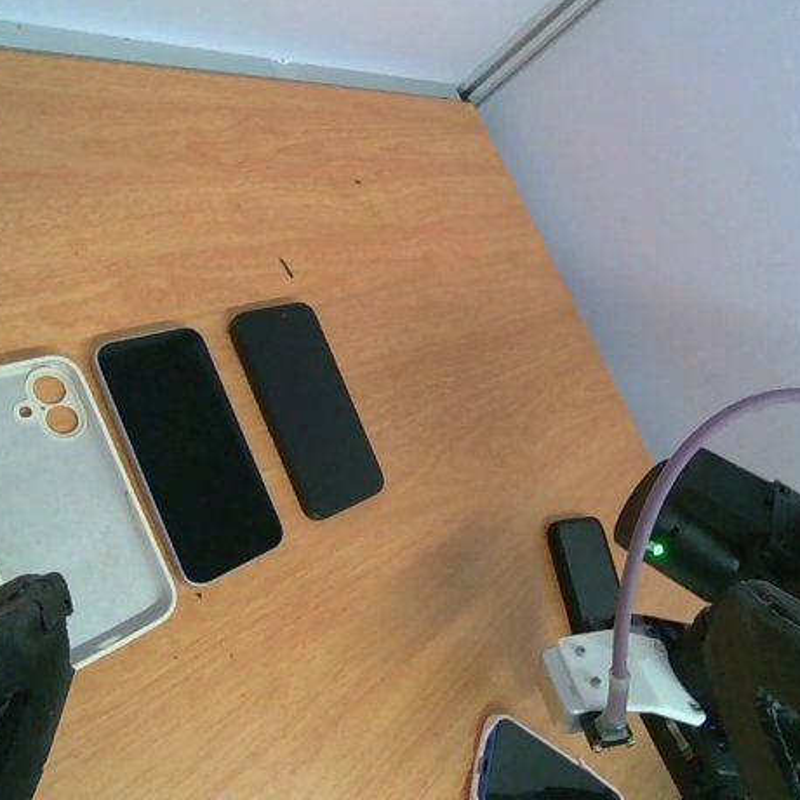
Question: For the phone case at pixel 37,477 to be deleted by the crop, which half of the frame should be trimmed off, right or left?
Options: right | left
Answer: left

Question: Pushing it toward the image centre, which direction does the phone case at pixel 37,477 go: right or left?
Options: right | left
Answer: right

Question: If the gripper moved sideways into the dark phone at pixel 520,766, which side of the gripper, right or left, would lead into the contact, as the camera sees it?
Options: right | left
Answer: right

